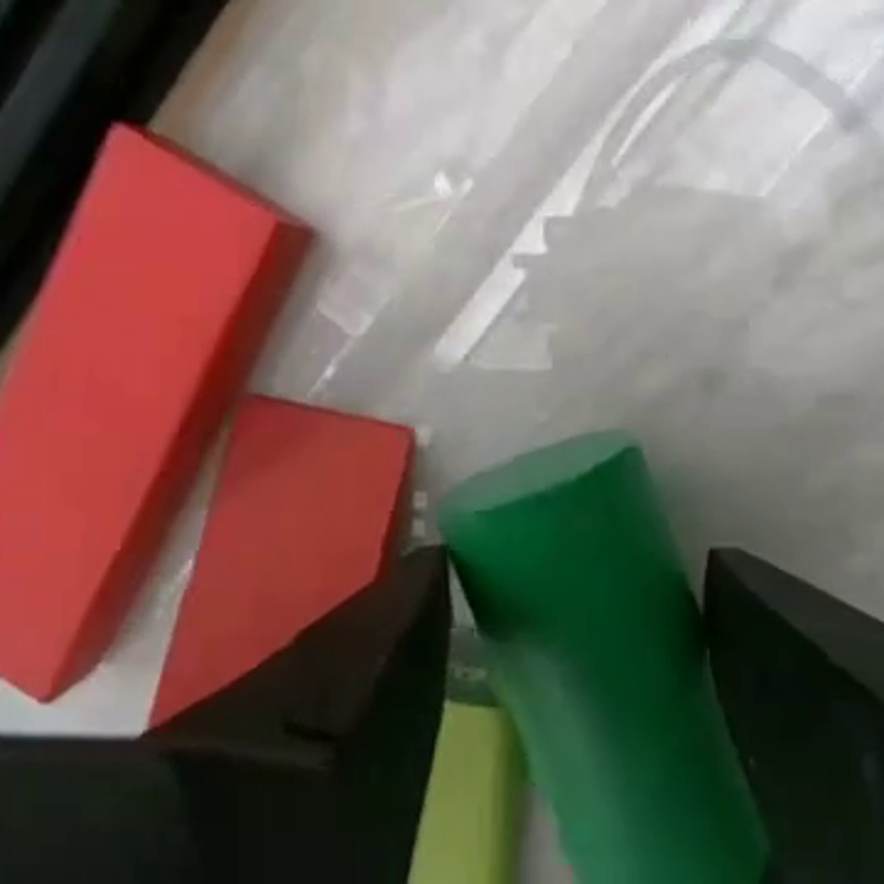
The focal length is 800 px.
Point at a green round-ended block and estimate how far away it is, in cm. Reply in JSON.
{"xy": [553, 519], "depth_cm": 9.6}
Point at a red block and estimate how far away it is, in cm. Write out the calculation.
Position in the image: (175, 261)
Edges: (7, 378), (197, 464)
Size in the image = √((197 - 7)² + (464 - 378)²) = 209 px
True size ≈ 3.0 cm
Distance from the camera = focal length · true size / size in the image = 800 · 3.0 / 209 = 11.5 cm
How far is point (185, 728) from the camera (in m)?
0.06
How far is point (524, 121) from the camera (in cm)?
11.7
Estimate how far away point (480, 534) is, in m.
0.10
